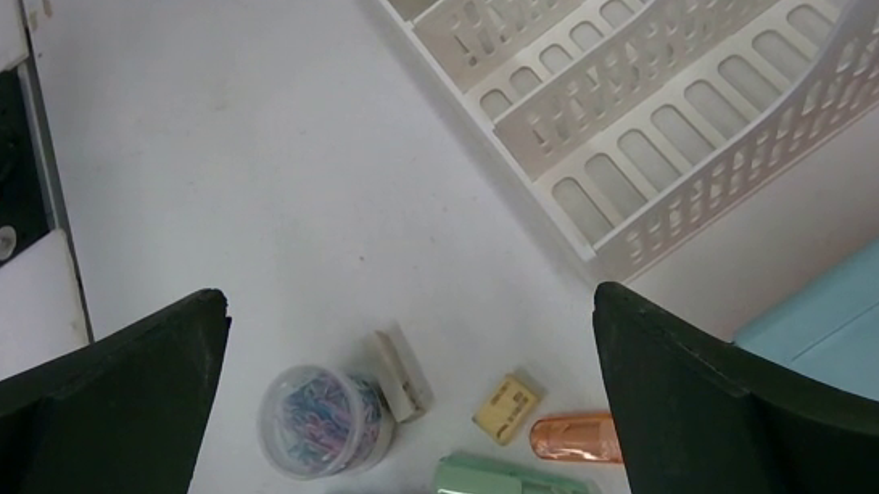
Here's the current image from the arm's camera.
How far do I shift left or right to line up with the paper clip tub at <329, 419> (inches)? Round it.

2 inches left, more or less.

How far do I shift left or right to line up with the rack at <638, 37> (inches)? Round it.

4 inches right, more or less.

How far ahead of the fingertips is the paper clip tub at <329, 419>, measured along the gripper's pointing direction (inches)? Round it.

Around 2 inches to go.

